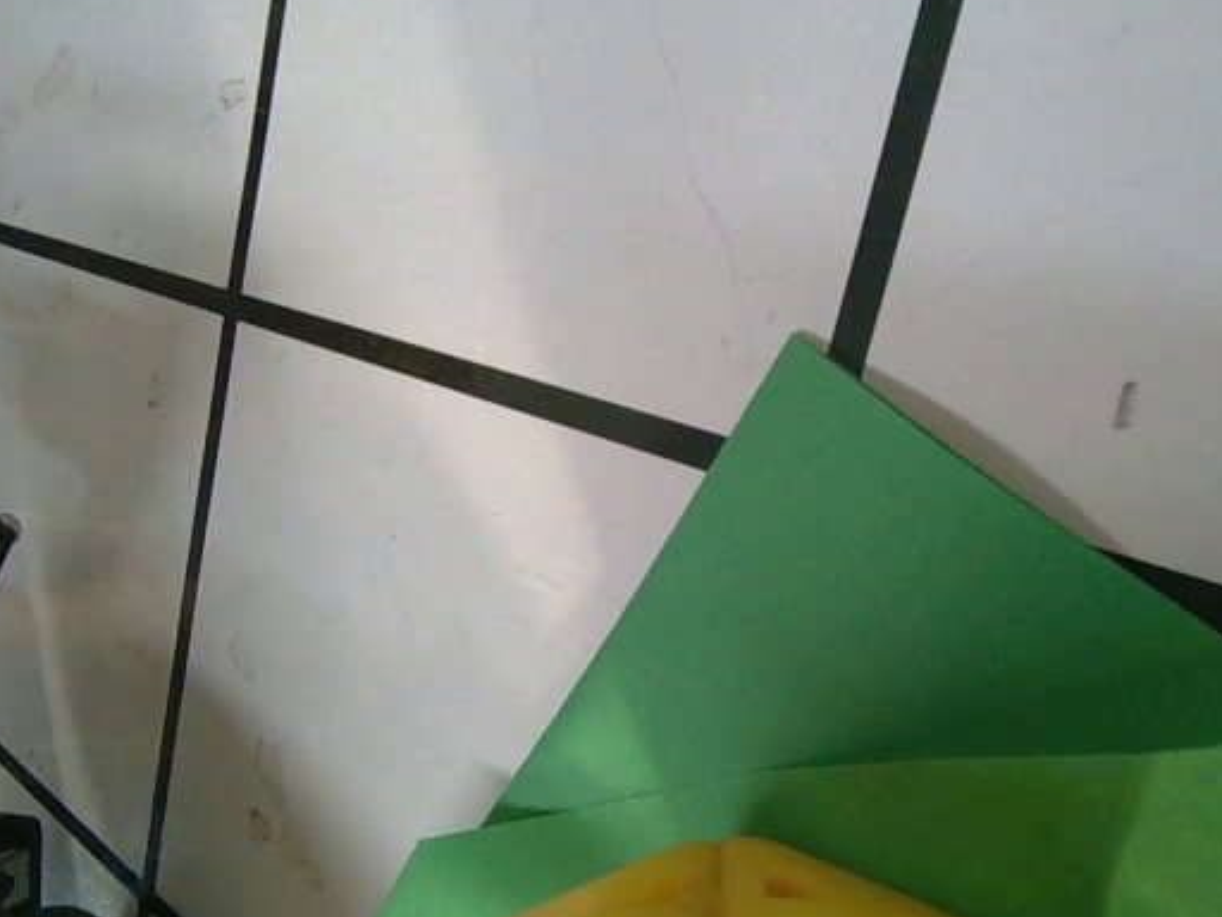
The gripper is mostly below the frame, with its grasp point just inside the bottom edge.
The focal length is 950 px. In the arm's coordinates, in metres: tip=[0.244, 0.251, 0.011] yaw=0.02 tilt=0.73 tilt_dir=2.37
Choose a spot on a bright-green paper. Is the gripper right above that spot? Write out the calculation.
Bright-green paper: at (869, 665)
Going straight down, the gripper lands at: (738, 883)
Error right in the image ≈ 0.015 m
Error up in the image ≈ 0.024 m
Image right, in the arm's axes = (cos(yaw), sin(yaw)) = (cos(0.02), sin(0.02)) = (1.000, 0.020)
Image up, in the arm's axes = (-sin(yaw), cos(yaw)) = (-0.020, 1.000)
Move = error right · image right + error up · image up = 0.015 · (1.000, 0.020) + 0.024 · (-0.020, 1.000) = (0.015, 0.024) m
New position = tip + move = (0.244, 0.251) + (0.015, 0.024) = (0.259, 0.275) m
Distance to move = √(0.015² + 0.024²) = 0.028 m
Lined up (within 0.02 m)? 0.028 ≥ 0.02, so no
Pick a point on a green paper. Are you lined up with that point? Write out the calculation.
Green paper: at (853, 600)
Going straight down, the gripper lands at: (738, 883)
Error right in the image ≈ 0.015 m
Error up in the image ≈ 0.029 m
Image right, in the arm's axes = (cos(yaw), sin(yaw)) = (cos(0.02), sin(0.02)) = (1.000, 0.020)
Image up, in the arm's axes = (-sin(yaw), cos(yaw)) = (-0.020, 1.000)
Move = error right · image right + error up · image up = 0.015 · (1.000, 0.020) + 0.029 · (-0.020, 1.000) = (0.014, 0.029) m
New position = tip + move = (0.244, 0.251) + (0.014, 0.029) = (0.258, 0.280) m
Distance to move = √(0.014² + 0.029²) = 0.032 m
Lined up (within 0.02 m)? 0.032 ≥ 0.02, so no
